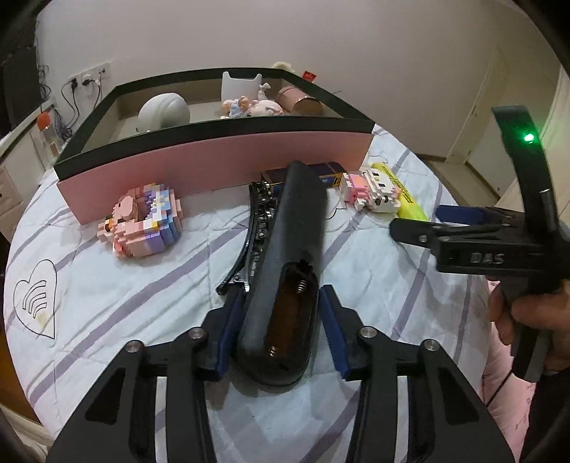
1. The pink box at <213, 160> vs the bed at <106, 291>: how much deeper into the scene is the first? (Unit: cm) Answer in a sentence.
The gap is 4.8 cm.
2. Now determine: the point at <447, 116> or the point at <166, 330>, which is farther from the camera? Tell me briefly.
Farther: the point at <447, 116>
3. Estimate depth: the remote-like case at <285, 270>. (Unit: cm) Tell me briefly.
About 10.8 cm.
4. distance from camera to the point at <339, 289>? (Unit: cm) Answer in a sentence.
The point at <339, 289> sits about 13.1 cm away.
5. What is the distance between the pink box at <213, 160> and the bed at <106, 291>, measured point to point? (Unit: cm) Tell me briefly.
Straight line: 11.7 cm.
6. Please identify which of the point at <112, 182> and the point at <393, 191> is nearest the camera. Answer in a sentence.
The point at <112, 182> is nearer the lens.
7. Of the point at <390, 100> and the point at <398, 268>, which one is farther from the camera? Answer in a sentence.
The point at <390, 100> sits farther back.
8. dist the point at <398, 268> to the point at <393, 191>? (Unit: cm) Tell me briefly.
Approximately 6.9 cm.
